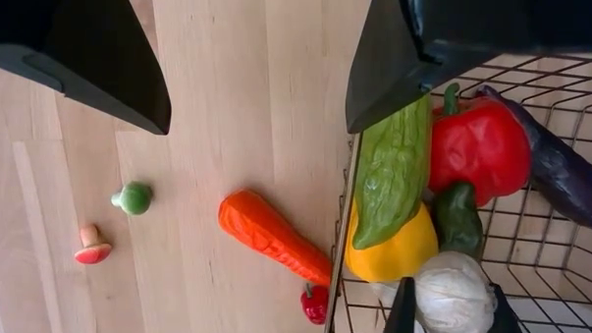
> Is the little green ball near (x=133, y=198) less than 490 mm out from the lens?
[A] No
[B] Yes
[B] Yes
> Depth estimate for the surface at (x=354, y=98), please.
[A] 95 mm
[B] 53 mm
[A] 95 mm
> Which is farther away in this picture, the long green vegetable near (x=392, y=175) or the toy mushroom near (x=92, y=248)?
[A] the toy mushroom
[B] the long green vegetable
[A] the toy mushroom
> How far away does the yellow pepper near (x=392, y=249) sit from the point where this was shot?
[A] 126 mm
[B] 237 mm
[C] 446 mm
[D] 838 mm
[B] 237 mm
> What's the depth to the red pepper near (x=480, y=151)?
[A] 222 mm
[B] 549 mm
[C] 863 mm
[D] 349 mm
[A] 222 mm
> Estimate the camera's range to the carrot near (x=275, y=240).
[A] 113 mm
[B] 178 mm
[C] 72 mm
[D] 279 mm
[D] 279 mm
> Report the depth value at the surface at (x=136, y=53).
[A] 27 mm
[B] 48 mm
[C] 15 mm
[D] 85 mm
[D] 85 mm
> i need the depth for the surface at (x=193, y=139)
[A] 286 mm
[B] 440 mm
[A] 286 mm
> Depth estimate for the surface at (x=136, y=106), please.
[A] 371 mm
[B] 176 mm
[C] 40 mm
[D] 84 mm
[D] 84 mm
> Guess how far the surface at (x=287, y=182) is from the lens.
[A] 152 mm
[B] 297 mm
[B] 297 mm
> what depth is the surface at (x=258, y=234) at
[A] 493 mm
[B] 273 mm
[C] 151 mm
[B] 273 mm
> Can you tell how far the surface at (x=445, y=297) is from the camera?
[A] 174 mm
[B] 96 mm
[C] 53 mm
[A] 174 mm
